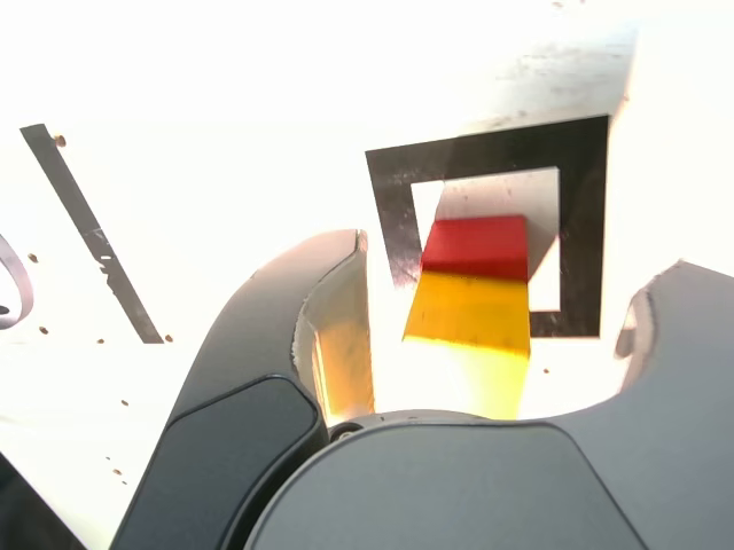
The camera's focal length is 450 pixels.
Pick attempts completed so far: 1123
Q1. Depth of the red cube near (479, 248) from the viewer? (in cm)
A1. 17.7

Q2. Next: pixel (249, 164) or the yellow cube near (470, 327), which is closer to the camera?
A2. yellow cube near (470, 327)

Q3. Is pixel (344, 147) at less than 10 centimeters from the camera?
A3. No.

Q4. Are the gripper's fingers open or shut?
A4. The gripper's fingers are open.

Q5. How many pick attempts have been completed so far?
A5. 1123 pick attempts

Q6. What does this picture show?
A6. A robot gripper is over a bright white surface, with coloured blocks between its fingers and a black square outline beneath them.

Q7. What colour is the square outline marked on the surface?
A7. The square outline is black.

